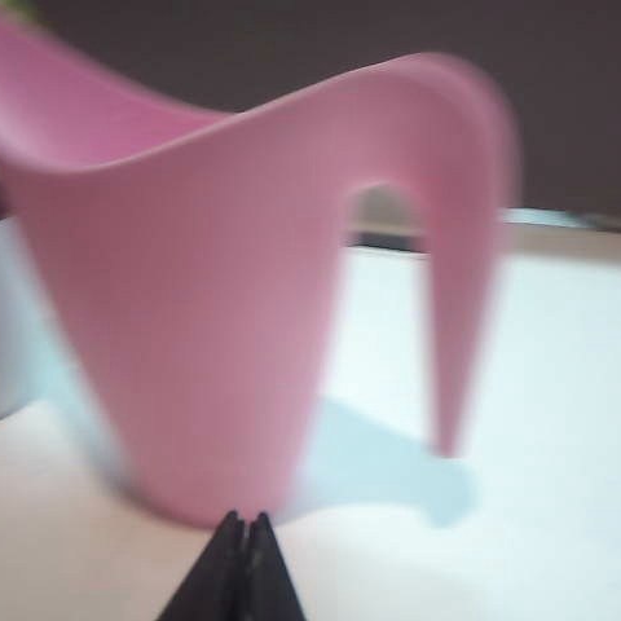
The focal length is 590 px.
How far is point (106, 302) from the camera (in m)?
0.214
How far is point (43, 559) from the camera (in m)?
0.279
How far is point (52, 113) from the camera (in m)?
0.243
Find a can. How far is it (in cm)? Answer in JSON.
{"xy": [207, 338], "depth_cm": 21.9}
